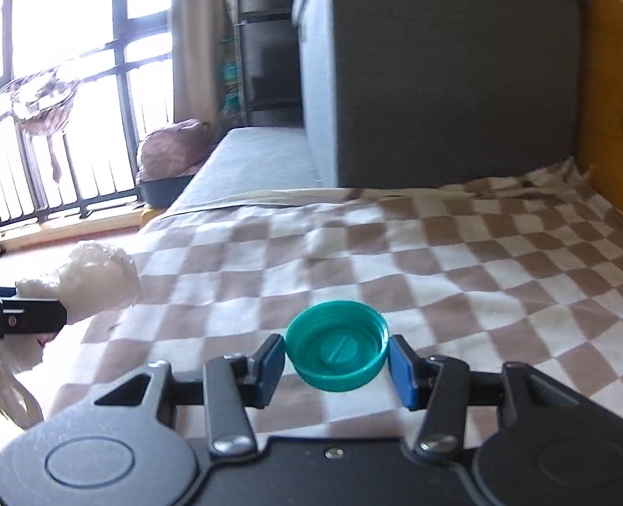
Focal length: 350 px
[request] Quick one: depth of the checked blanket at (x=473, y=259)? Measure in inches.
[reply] roughly 11.5 in
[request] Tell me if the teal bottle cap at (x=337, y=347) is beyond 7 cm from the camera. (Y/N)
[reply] Y
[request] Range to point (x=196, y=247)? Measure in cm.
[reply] roughly 32.5 cm
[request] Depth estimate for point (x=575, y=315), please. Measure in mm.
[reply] roughly 210 mm
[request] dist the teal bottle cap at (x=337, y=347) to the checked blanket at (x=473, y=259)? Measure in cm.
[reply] roughly 19.9 cm
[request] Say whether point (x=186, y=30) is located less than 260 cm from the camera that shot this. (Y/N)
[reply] Y
